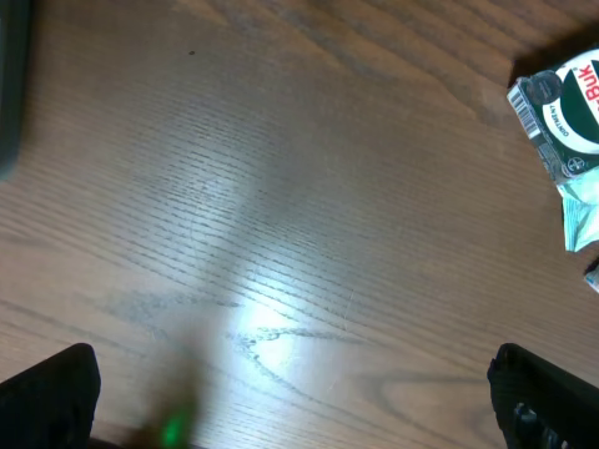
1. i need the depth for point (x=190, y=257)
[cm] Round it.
29 cm
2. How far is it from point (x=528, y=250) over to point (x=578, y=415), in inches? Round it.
10 in
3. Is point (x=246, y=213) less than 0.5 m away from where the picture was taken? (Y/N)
Y
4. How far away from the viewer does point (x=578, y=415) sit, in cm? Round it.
7 cm
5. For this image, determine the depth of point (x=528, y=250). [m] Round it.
0.29 m
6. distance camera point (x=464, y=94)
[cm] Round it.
25 cm
